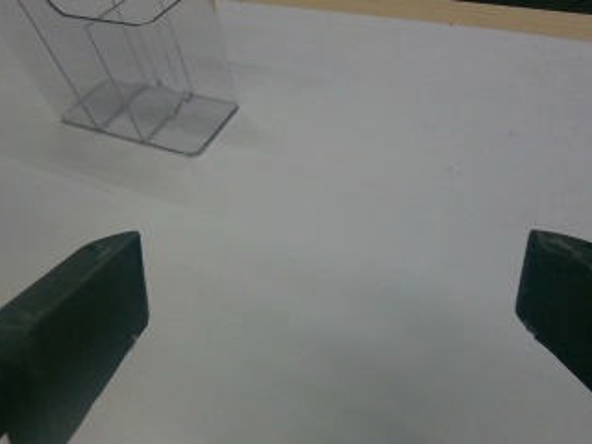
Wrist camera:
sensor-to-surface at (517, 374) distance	16.1cm
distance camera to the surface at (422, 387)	16.1cm
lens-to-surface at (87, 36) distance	20.4cm
